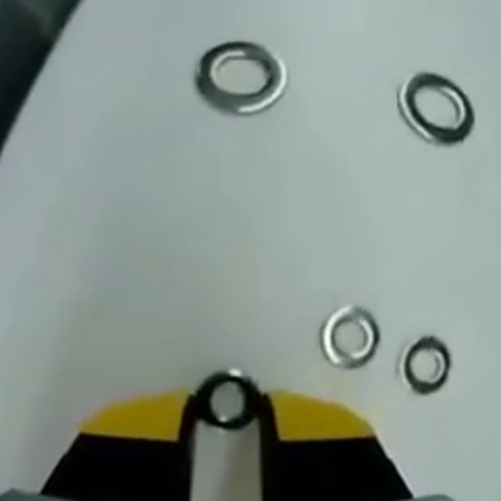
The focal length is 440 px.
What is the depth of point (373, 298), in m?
0.136
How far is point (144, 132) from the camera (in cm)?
16.3
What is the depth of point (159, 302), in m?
0.137
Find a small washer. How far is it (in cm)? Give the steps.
Pixel: (227, 100)
Edge pixels: (198, 77), (285, 77)
Span in pixels = 285 - 198 = 87 px
Physical span ≈ 3.5 cm
Distance = focal length * physical span / span in pixels = 440 * 3.5 / 87 = 17.7 cm
